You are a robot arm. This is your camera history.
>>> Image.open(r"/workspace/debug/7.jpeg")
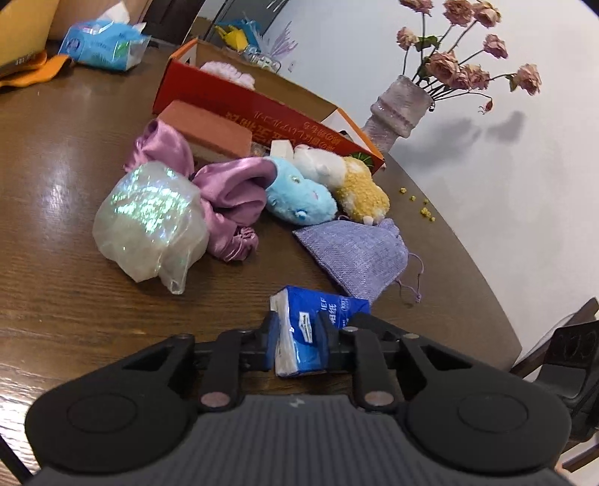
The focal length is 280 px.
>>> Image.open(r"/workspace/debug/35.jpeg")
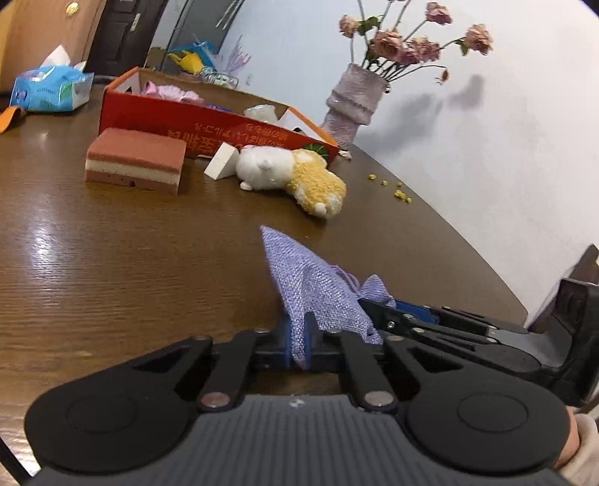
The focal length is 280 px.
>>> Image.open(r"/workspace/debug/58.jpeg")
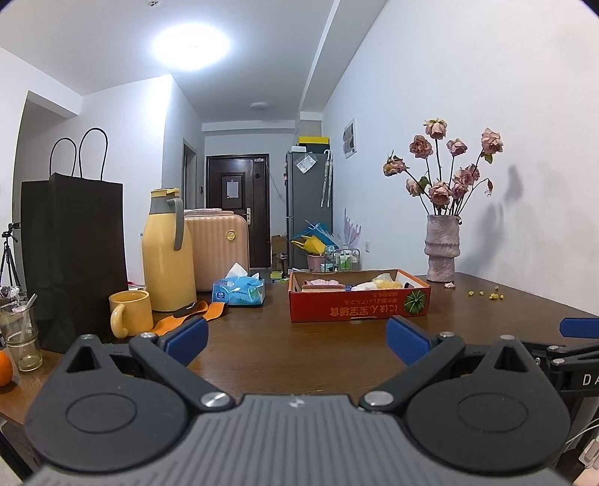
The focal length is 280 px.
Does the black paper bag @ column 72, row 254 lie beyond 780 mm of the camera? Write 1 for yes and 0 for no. 0
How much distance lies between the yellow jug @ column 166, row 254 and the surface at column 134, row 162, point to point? about 2662 mm
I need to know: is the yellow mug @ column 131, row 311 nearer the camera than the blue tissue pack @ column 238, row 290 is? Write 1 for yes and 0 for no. 1
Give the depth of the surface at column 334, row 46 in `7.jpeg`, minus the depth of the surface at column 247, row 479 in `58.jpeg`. 1269 mm
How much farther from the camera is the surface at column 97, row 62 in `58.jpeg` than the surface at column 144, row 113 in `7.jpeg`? 1580 mm
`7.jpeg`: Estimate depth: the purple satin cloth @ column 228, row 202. about 177 mm
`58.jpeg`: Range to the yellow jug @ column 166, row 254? about 616 mm
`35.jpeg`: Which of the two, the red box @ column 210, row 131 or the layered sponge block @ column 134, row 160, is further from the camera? the red box
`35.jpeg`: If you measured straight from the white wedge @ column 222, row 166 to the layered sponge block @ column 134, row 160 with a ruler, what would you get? about 108 mm
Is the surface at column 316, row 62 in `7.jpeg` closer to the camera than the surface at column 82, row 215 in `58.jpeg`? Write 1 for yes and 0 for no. 0
